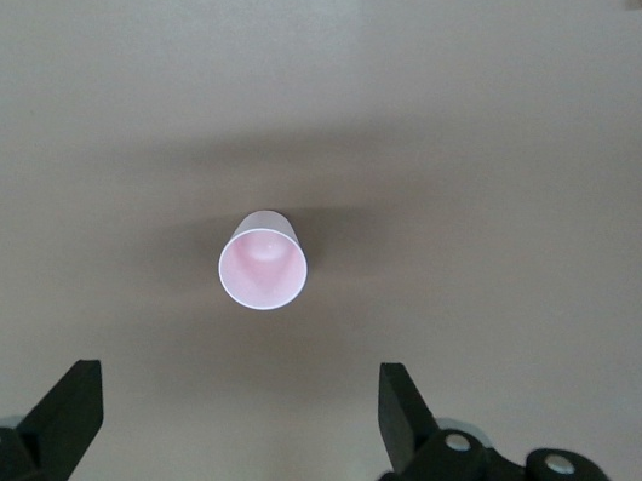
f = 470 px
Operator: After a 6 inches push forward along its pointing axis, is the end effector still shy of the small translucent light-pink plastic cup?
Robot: Yes.
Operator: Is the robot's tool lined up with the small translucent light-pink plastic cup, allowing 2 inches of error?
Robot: Yes.
